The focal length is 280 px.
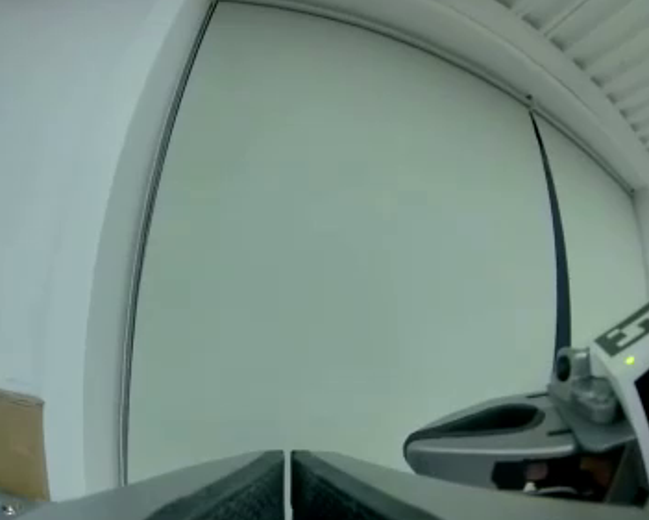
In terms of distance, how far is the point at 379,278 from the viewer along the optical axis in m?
0.84

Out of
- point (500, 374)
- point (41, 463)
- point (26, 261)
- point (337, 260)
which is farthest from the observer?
point (500, 374)

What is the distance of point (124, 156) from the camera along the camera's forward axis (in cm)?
52.0

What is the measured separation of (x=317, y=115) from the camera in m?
0.93

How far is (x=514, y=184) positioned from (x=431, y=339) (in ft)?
3.05

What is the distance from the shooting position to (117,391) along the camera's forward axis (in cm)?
48.7

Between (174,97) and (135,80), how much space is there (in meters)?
0.22

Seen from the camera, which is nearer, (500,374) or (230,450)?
(230,450)

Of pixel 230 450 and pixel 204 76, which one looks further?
pixel 204 76

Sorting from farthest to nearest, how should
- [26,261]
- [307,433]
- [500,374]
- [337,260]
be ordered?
[500,374] → [337,260] → [307,433] → [26,261]

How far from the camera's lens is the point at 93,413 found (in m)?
0.38

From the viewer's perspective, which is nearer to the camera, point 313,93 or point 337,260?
point 337,260

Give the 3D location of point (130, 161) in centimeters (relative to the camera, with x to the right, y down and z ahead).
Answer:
(-43.8, -24.6, 55.3)

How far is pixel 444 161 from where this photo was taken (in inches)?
42.66

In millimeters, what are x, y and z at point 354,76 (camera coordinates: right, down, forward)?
(131, -729, 1054)

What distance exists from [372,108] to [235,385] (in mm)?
1055

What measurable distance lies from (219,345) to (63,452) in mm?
421

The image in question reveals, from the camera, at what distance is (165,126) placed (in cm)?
72.4

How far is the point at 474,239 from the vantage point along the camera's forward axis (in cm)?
103.1

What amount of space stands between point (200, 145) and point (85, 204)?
0.40 m

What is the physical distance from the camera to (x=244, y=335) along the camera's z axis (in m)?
0.66

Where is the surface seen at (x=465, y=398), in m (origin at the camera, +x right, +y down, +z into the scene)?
(0.498, 0.455, 0.850)

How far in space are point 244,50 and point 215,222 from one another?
2.375 ft
